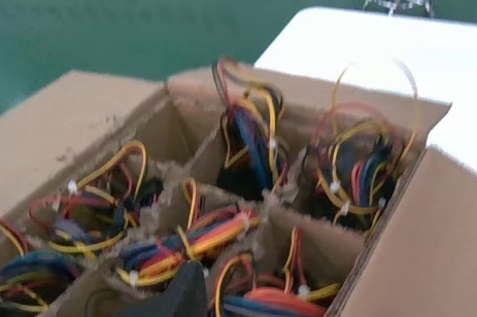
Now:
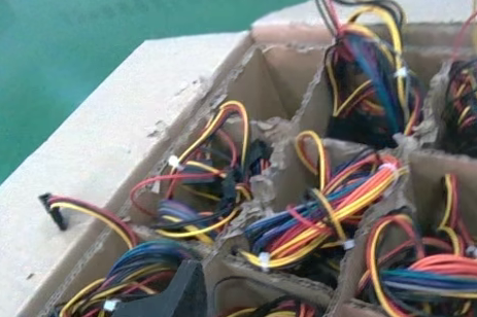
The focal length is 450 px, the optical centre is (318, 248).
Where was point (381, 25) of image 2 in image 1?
[264, 104]
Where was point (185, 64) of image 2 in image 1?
[104, 101]
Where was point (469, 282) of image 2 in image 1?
[287, 312]
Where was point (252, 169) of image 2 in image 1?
[145, 201]
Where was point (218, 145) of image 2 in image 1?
[119, 177]
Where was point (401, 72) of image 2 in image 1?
[272, 143]
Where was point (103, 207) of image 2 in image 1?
[1, 216]
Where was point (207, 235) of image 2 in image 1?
[93, 251]
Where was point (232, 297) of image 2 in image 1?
[105, 307]
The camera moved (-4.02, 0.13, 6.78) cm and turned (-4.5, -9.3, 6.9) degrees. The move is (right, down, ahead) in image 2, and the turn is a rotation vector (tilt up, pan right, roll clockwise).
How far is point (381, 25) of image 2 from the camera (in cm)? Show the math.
In image 1: (264, 104)
Lens distortion: small
Corrected for the turn = (264, 104) rotated by (4.5, 9.3, -6.9) degrees = (317, 69)
Shift in x = 317 - 381 = -64 px
Pixels from centre = 317 - 318 = -1 px
Depth = (focal length · move right - pixels from centre · move ahead) / shift = (450 · (-4.02) - (-1) · 6.78) / (-64) = (-1809 - (-6.78)) / (-64) = -1802.22 / (-64) = 28.2 cm
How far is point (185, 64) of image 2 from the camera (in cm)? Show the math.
In image 1: (104, 101)
Lens distortion: small
Corrected for the turn = (104, 101) rotated by (4.5, 9.3, -6.9) degrees = (166, 94)
Shift in y = 94 - 64 = 30 px
Pixels from centre = 94 - 248 = -154 px
Depth = (focal length · move down - pixels from centre · move ahead) / shift = (450 · 0.13 - (-154) · 6.78) / 30 = (58.5 - (-1044.12)) / 30 = 1102.62 / 30 = 36.8 cm
